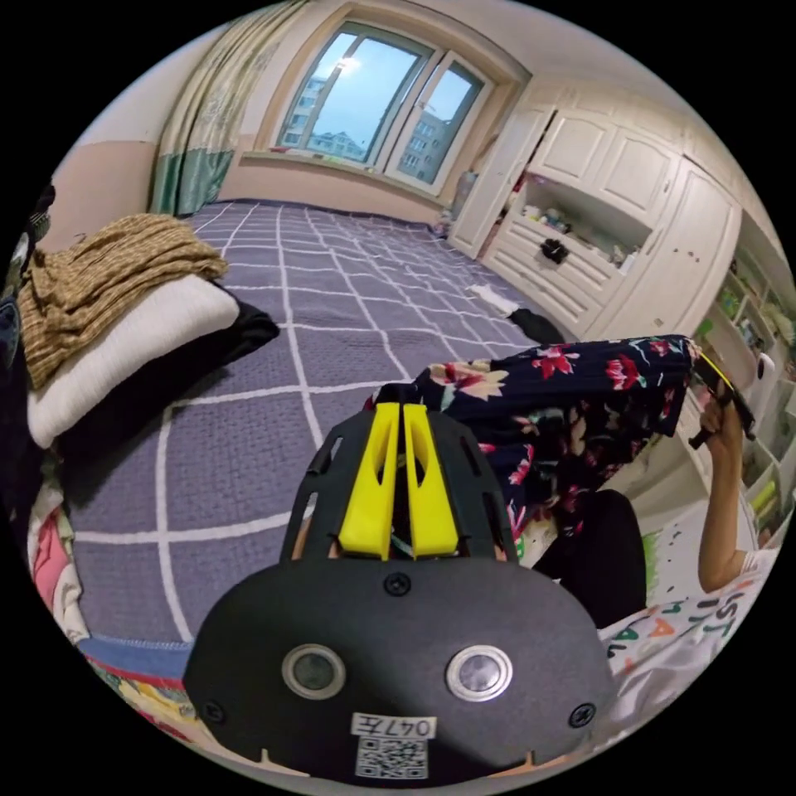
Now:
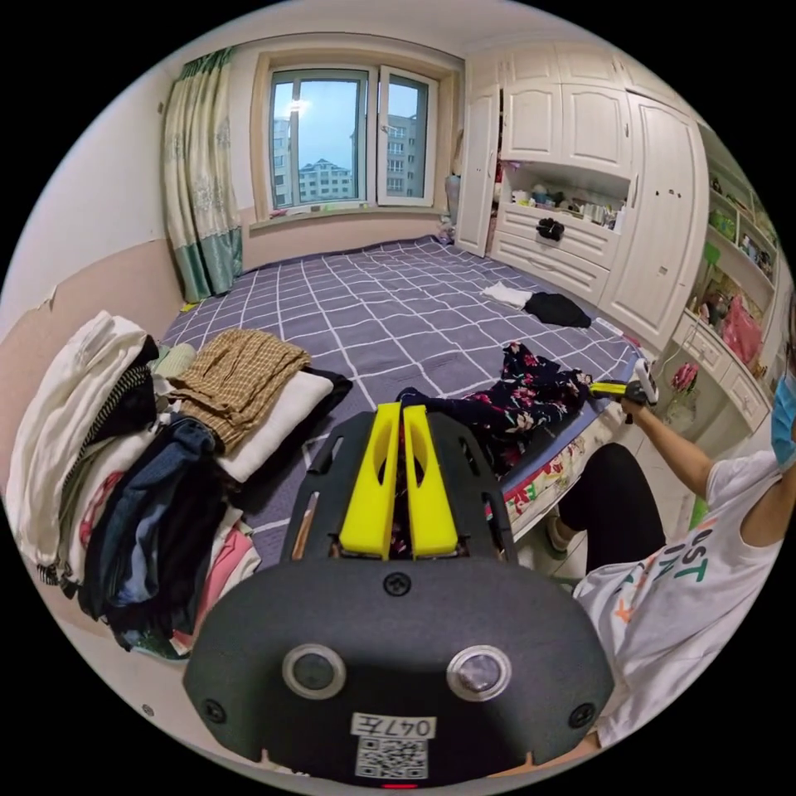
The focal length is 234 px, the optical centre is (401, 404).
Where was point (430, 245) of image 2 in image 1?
[422, 233]
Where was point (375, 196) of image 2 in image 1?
[384, 166]
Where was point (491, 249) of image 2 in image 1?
[484, 255]
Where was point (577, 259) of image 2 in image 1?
[572, 288]
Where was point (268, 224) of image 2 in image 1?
[262, 156]
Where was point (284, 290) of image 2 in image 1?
[249, 224]
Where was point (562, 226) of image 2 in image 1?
[567, 251]
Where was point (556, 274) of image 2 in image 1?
[546, 296]
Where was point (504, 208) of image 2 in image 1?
[512, 218]
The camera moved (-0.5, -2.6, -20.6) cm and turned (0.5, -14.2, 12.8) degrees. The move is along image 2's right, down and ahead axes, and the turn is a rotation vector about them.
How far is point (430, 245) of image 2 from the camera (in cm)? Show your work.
Same point in image 1: (422, 233)
Lens distortion: too large to triangulate
Depth ≈ 176.4 cm
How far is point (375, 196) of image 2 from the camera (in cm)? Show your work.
Same point in image 1: (384, 166)
Lens distortion: too large to triangulate
Depth ≈ 148.3 cm
